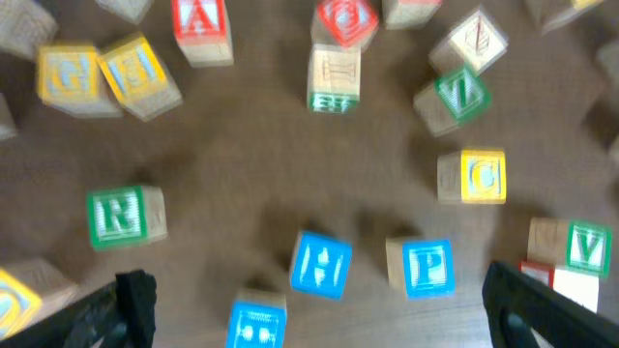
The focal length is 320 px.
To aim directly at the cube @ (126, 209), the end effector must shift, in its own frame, down.
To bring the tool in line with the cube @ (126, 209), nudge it left.
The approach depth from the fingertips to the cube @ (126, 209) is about 7.7 centimeters.
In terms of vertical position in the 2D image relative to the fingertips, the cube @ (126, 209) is further up.
